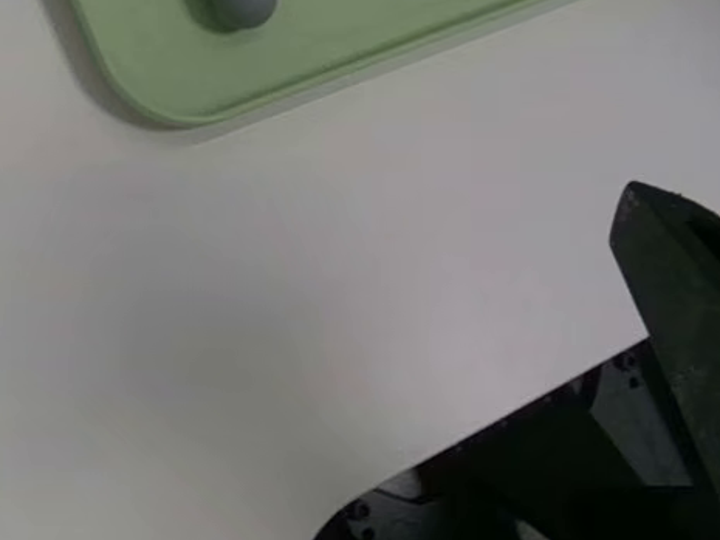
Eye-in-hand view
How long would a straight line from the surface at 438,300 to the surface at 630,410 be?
17.8 cm
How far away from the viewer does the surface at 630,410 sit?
52.6 cm
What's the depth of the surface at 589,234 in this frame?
42.9 cm
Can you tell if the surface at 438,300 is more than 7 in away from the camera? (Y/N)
Y
